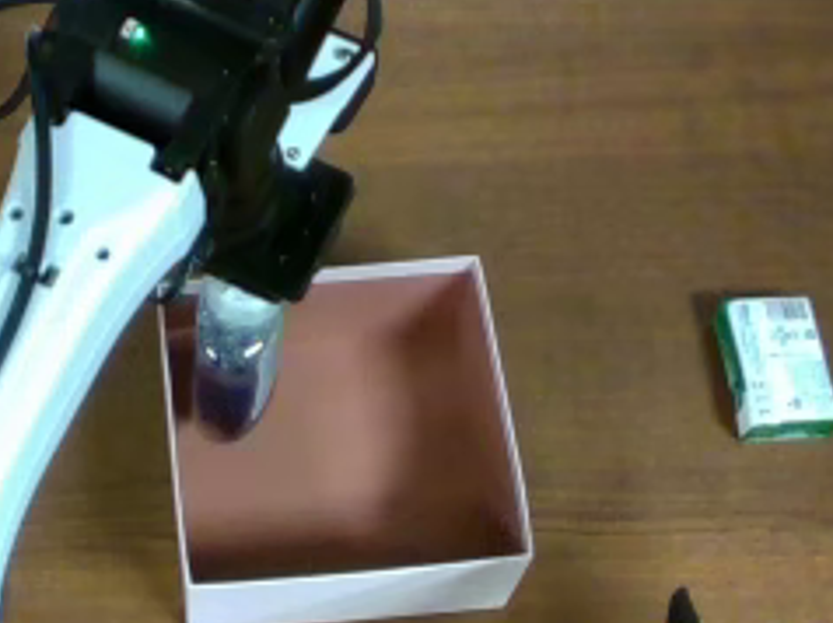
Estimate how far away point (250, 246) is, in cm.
72.6
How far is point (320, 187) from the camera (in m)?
0.728
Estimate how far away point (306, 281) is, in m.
0.724
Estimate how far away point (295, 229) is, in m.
0.727
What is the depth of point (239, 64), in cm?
55.0
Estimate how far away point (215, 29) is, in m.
0.556
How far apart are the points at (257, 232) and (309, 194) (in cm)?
3.5
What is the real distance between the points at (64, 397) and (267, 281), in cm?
19.9
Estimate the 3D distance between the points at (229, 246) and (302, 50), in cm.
10.6
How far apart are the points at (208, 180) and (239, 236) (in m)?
0.134
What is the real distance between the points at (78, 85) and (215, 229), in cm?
14.6
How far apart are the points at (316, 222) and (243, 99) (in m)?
0.171
